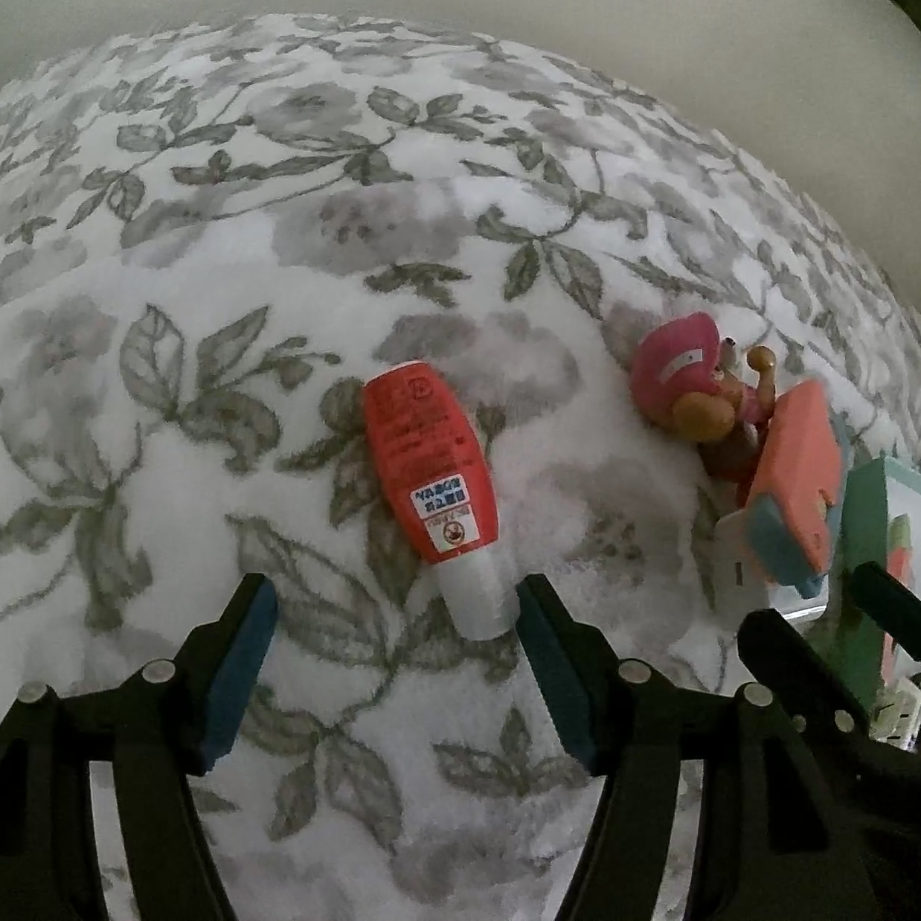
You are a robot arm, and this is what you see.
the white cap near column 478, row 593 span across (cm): 1.9
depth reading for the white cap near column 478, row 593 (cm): 11.4
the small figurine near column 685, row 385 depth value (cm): 11.9
